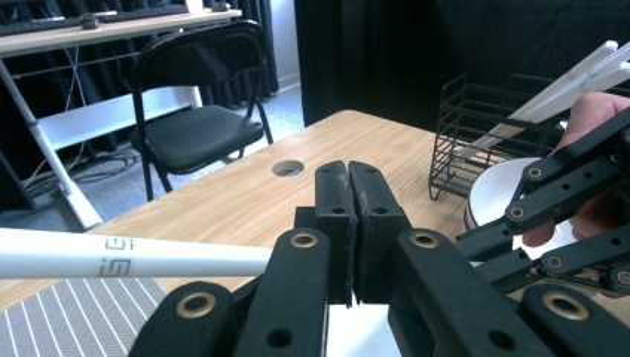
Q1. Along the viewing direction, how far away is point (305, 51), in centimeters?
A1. 143.2

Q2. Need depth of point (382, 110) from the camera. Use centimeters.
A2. 163.2

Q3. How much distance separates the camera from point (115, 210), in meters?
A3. 1.508

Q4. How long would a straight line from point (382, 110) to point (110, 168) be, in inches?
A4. 60.2

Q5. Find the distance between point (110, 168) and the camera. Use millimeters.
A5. 1806

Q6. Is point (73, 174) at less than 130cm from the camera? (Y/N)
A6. N

